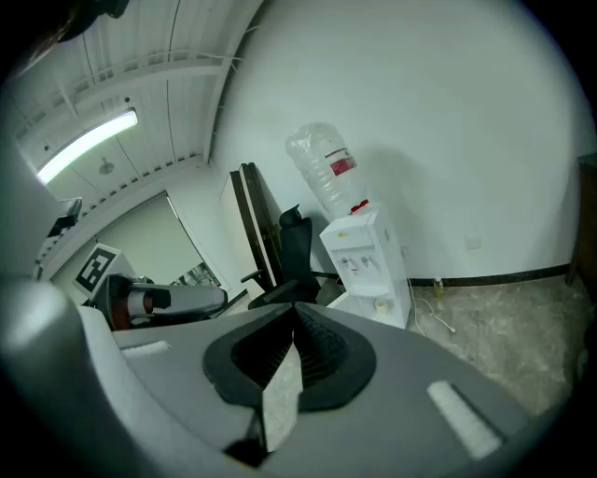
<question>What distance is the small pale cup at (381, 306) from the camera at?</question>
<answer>82 cm.</answer>
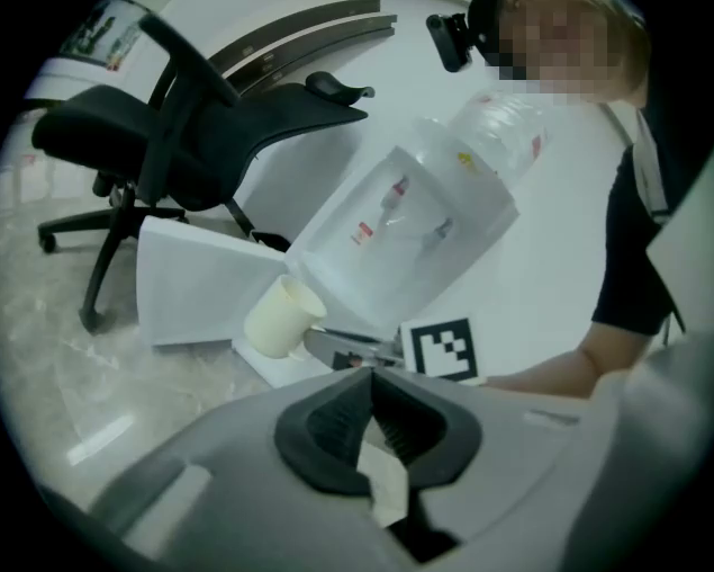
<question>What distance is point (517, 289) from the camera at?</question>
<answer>62 cm.</answer>
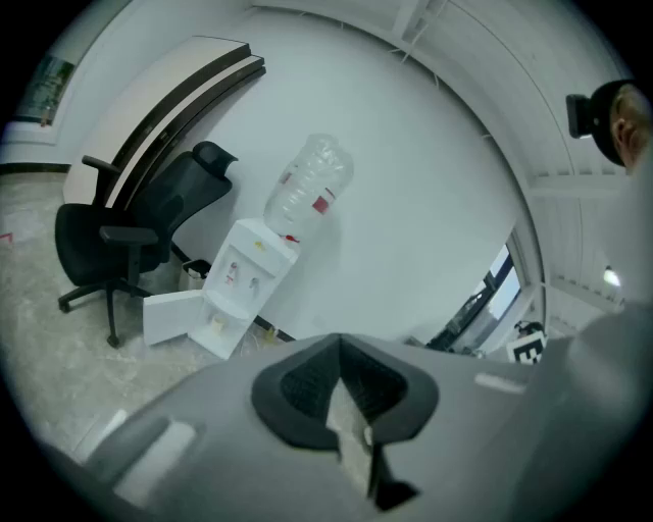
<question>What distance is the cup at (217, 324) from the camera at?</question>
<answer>77 cm.</answer>
